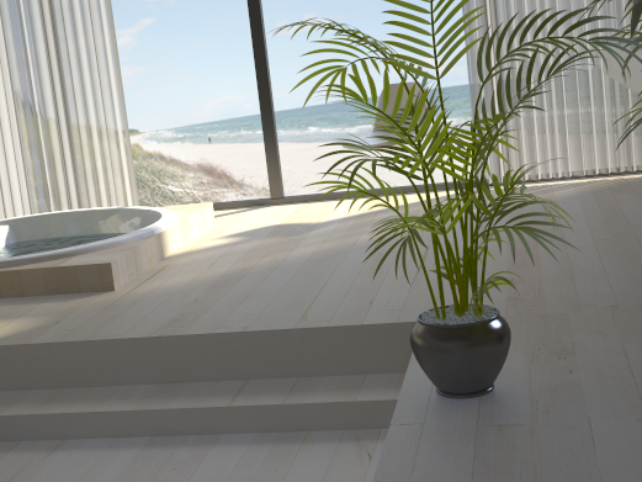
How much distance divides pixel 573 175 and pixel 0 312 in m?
3.45

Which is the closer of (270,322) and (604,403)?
(604,403)

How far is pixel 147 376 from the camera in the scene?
384 centimetres

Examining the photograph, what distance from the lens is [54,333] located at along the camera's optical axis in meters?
4.02

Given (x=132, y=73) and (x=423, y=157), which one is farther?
(x=132, y=73)

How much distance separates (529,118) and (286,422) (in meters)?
3.32

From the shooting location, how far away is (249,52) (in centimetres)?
1659

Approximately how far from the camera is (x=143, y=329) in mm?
3927

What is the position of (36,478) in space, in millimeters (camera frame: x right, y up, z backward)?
(-872, -728, -3309)

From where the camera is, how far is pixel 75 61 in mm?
6691

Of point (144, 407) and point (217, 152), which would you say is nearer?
point (144, 407)

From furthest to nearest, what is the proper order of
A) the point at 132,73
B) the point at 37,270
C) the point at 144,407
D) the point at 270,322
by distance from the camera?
the point at 132,73 > the point at 37,270 > the point at 270,322 > the point at 144,407

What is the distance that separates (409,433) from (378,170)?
14.4 m

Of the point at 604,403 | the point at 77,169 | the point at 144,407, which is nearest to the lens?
the point at 604,403

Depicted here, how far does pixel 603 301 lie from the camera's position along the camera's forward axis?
11.9ft

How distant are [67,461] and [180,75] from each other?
1348cm

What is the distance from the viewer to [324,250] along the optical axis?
5.05 m

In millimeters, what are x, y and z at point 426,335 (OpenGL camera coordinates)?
(266, -239, -2784)

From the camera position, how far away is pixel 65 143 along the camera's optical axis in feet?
22.3

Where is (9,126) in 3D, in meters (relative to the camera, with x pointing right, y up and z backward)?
(-1.99, 0.73, -6.86)

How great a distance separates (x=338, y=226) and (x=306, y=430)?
232cm

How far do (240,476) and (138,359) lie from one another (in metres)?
0.82

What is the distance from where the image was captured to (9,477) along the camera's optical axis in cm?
334
